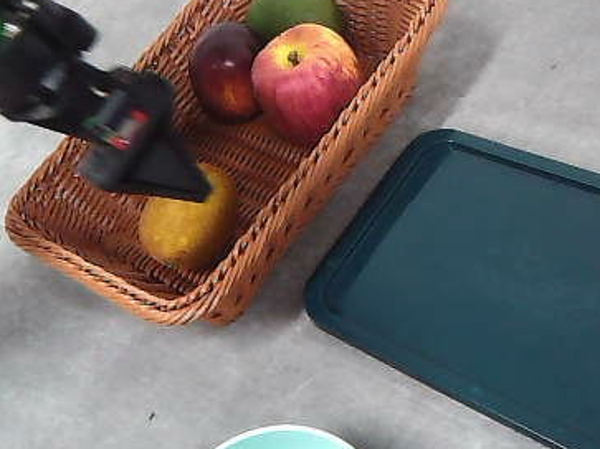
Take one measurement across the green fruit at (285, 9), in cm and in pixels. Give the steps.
True span ≈ 6.2 cm
Opposite edges: (247, 15), (334, 3)
Span in pixels = √((334 - 247)² + (15 - 3)²) = 88 px
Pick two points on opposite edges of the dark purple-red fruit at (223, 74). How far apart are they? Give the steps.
True span ≈ 6.2 cm
Opposite edges: (223, 117), (225, 23)
Span in pixels = √((225 - 223)² + (117 - 23)²) = 94 px
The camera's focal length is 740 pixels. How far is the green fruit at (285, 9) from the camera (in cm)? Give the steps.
Distance from the camera = focal length · true span / span in pixels = 740 · 6.2 / 88 = 52.1 cm
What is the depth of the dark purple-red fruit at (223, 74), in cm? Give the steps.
Distance from the camera = focal length · true span / span in pixels = 740 · 6.2 / 94 = 48.8 cm
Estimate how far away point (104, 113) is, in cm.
37.8
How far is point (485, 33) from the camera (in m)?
0.542
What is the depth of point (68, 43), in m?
0.354
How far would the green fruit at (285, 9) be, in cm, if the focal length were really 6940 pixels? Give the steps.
Distance from the camera = focal length · true span / span in pixels = 6940 · 6.2 / 88 = 489.0 cm
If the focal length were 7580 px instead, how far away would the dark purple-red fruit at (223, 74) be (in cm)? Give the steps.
Distance from the camera = focal length · true span / span in pixels = 7580 · 6.2 / 94 = 500.0 cm
